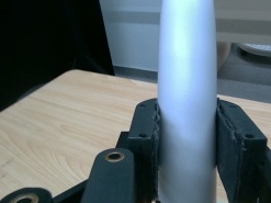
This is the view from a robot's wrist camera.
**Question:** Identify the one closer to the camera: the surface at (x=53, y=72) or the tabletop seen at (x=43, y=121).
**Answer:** The tabletop seen at (x=43, y=121)

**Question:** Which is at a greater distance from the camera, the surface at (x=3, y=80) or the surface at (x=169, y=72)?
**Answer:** The surface at (x=3, y=80)

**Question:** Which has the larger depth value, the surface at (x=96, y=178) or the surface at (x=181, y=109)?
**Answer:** The surface at (x=181, y=109)

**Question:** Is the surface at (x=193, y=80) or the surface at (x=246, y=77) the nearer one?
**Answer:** The surface at (x=193, y=80)

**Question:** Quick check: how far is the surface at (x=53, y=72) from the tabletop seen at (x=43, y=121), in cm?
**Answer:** Around 88.5 centimetres

